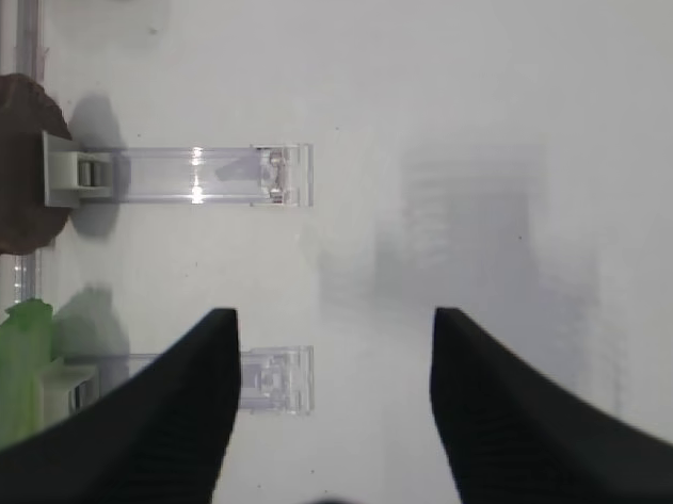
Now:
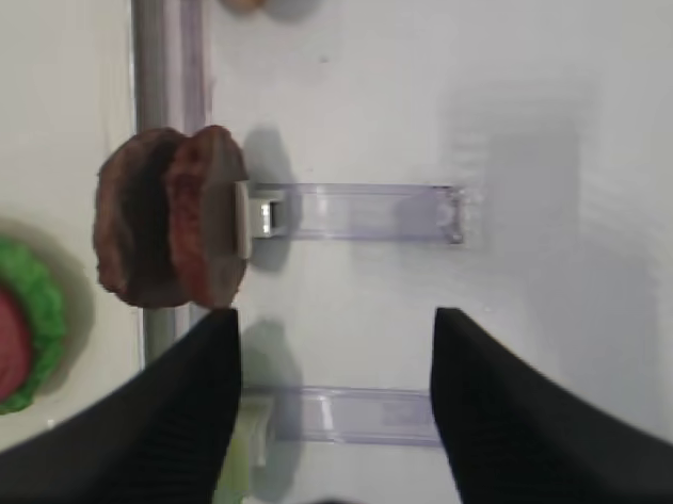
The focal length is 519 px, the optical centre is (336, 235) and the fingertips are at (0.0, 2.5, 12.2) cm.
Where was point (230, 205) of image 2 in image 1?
[38, 155]
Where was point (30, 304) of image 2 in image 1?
out of view
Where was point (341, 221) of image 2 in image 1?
[168, 184]
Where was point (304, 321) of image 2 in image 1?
[132, 286]
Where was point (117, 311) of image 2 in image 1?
out of view
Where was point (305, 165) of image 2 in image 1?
[134, 131]
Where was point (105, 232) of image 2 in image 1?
out of view
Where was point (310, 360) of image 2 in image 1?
[140, 326]
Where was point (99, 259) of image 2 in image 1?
out of view
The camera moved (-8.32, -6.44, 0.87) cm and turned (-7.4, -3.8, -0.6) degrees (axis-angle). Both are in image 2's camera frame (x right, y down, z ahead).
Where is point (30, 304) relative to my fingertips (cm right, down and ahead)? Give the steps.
Match in image 1: out of view, so can't triangulate
Depth ~ 30.1 cm
Right of the camera = (x - centre x) * depth / focal length = (30 - 336) * 30.1 / 519 = -17.7 cm
Down from the camera = (y - centre y) * depth / focal length = (304 - 235) * 30.1 / 519 = 4.0 cm
From the fingertips = (right, down, depth) - fingertips = (-17.7, 4.0, 30.1) - (0.0, 2.5, 12.2) = (-17.7, 1.5, 17.9) cm
Between the fingers? no
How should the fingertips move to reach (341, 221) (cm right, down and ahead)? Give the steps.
Match in image 1: (168, 184)
Lens distortion: small
Corrected for the turn = (168, 184) rotated by (7.4, 3.8, 0.6) degrees = (203, 115)
Disparity in x = 203 - 341 = -138 px
Pixels from centre = 203 - 336 = -133 px
Depth = (focal length * move right - pixels from centre * move ahead) / disparity = (519 * (-8.32) - (-133) * 0.87) / (-138) = (-4318.08 - (-115.71)) / (-138) = -4202.37 / (-138) = 30.5 cm
Right of the camera = (x - centre x) * depth / focal length = (341 - 336) * 30.5 / 519 = 0.3 cm
Down from the camera = (y - centre y) * depth / focal length = (221 - 235) * 30.5 / 519 = -0.8 cm
From the fingertips = (right, down, depth) - fingertips = (0.3, -0.8, 30.5) - (0.0, 2.5, 12.2) = (0.3, -3.3, 18.3) cm
Between the fingers? no
